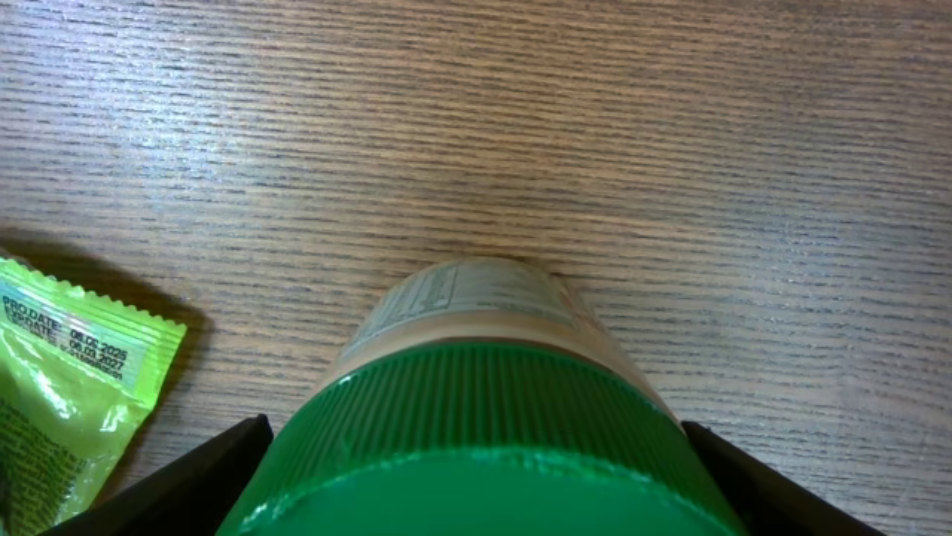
Operator: Does the green bag at (87, 349) appear somewhere other than right of the photo's centre?
Robot: yes
Operator: If the right half of the photo were blacked out, could you still see the part of the green bag at (87, 349)?
Robot: yes
